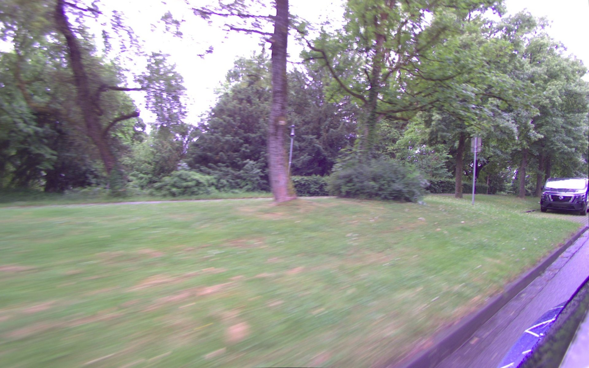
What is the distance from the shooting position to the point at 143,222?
572 centimetres

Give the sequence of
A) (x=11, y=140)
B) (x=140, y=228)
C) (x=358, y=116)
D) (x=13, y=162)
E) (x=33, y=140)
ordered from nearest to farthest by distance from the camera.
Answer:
1. (x=140, y=228)
2. (x=358, y=116)
3. (x=11, y=140)
4. (x=33, y=140)
5. (x=13, y=162)

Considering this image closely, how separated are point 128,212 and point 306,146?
14645mm

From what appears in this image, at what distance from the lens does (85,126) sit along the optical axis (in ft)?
47.9

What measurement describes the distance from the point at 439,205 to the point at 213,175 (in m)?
12.5

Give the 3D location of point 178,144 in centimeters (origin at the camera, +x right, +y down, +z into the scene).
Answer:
(-1041, -324, 2831)

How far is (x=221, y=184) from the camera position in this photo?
58.2 feet

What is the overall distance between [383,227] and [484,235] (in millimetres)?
2252

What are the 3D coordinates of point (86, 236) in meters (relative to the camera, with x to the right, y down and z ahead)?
(-3.13, 0.83, 4.66)

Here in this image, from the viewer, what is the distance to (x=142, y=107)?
14621 mm

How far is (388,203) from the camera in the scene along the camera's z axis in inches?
356

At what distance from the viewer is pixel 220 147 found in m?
19.7

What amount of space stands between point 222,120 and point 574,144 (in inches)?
937

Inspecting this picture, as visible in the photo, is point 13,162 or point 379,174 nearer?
point 379,174

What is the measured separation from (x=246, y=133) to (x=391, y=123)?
51.2 feet

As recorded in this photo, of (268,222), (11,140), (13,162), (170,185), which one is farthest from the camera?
(13,162)

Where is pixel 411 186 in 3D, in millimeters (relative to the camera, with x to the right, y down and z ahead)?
(3866, 188, 9754)

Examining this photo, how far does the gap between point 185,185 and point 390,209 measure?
11575mm

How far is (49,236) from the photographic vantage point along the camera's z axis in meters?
4.60

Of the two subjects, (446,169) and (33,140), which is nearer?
(33,140)

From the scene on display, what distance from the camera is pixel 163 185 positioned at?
16.5 m

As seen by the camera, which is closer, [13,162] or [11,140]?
[11,140]

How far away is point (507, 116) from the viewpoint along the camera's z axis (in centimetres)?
1598
